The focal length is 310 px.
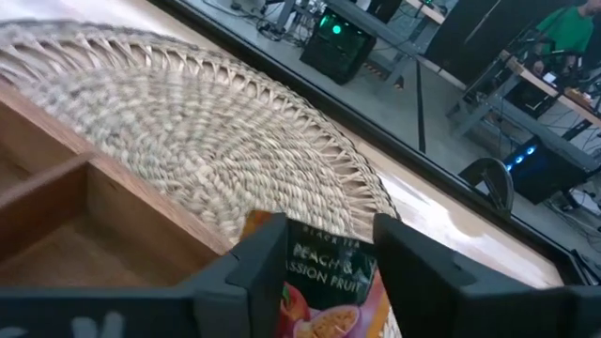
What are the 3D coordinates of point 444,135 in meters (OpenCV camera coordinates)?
(1.468, -0.360, 3.106)

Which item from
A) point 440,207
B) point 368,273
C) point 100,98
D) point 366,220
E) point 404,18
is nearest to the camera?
point 368,273

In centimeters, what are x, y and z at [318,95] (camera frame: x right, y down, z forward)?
(2.1, -8.9, 35.9)

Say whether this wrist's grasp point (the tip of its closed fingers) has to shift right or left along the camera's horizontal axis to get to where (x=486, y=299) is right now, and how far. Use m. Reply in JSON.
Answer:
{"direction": "right", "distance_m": 0.021}

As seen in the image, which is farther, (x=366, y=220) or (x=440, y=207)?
(x=440, y=207)

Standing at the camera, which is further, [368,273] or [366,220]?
[366,220]

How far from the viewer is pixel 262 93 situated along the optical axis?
326mm

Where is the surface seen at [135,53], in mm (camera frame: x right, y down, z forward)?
(-148, -105, 271)

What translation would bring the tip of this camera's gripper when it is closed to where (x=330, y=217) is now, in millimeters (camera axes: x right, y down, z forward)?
(13, 18, 134)

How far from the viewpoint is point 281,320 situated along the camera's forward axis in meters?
0.11

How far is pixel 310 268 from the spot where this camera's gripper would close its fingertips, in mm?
18

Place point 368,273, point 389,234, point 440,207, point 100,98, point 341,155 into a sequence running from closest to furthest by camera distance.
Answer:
1. point 389,234
2. point 368,273
3. point 100,98
4. point 341,155
5. point 440,207

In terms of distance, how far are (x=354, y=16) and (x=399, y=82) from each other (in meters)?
1.37

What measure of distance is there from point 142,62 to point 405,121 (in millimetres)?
2891

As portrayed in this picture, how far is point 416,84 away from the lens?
3.84m

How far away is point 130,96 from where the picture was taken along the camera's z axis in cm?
23.2

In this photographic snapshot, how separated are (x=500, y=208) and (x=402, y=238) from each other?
0.36m

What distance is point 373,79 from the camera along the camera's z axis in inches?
128.93

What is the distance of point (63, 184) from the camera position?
119 mm

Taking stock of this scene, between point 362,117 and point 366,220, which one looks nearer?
point 366,220

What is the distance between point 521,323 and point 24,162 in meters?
0.19

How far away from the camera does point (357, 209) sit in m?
0.27

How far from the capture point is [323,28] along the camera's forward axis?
2.55 metres

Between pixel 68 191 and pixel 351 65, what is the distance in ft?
9.01

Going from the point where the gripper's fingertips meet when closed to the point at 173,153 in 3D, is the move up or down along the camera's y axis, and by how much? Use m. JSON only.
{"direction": "up", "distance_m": 0.031}

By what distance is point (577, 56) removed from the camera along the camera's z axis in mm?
2686

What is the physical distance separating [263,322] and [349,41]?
2.75 m
